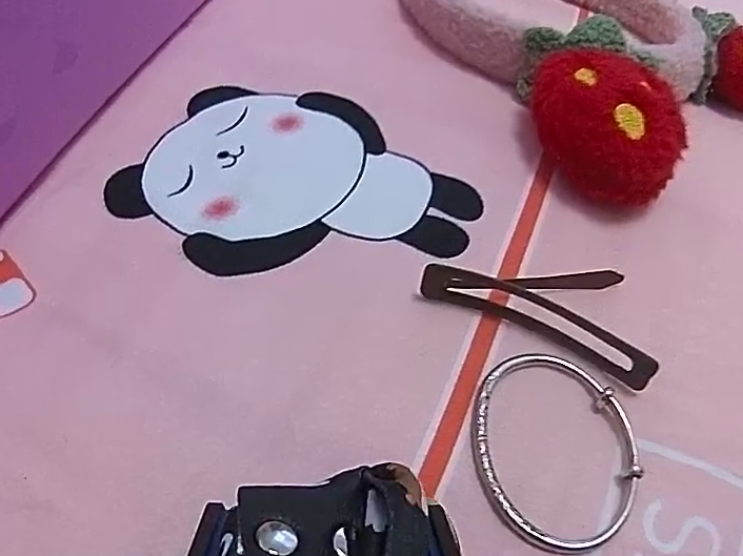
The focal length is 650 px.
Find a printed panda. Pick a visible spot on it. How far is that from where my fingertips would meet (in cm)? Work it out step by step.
Where the fingertips would meet: at (325, 528), depth ≈ 13.1 cm
Printed panda: at (257, 177), depth ≈ 20.9 cm
Forward = object depth − fingertip depth = 20.9 − 13.1 = 7.8 cm
Right of the fingertips ≈ -2.3 cm
Down from the fingertips ≈ -9.6 cm
Straight-line distance = √(forward² + right² + down²) = √(7.8² + (-2.3)² + (-9.6)²) = 12.6 cm
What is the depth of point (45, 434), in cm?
15.5
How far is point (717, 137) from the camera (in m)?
0.239
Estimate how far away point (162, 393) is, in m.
0.163
